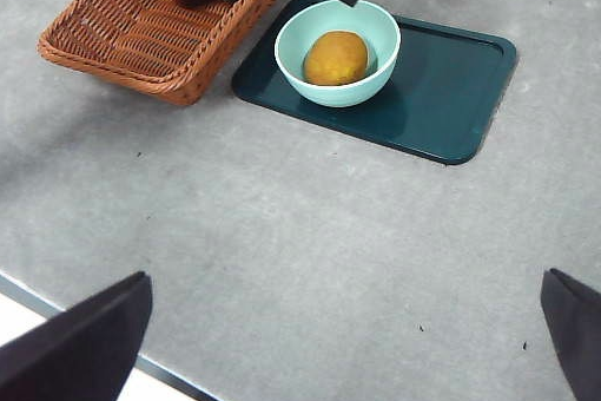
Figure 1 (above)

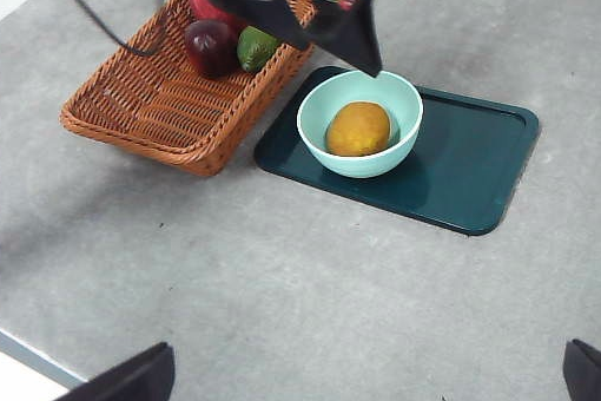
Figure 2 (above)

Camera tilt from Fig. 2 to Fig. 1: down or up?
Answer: Down
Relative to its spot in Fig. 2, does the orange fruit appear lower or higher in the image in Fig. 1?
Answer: Higher
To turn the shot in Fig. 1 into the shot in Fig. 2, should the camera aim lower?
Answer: No
